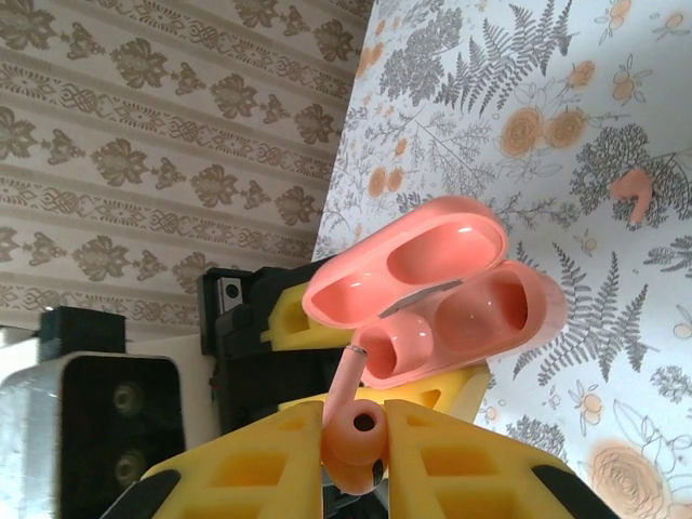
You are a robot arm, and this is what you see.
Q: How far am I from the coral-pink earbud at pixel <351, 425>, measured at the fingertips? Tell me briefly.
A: The coral-pink earbud at pixel <351, 425> lies roughly 1.3cm from the fingertips.
